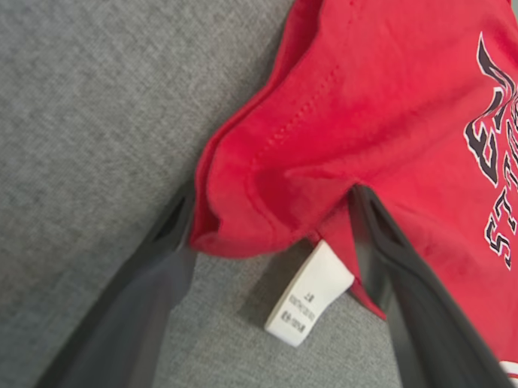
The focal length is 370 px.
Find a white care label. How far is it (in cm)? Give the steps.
Location: (309, 294)
Endpoints: (276, 337), (338, 258)
Apparent size = √((338 − 276)² + (337 − 258)²) = 100 px
Physical size ≈ 3.5 cm
Distance from the camera = focal length × physical size ÷ apparent size = 370 × 3.5 ÷ 100 = 12.9 cm
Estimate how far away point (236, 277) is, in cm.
10.8
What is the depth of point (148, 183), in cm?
8.7
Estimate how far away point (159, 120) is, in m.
0.086
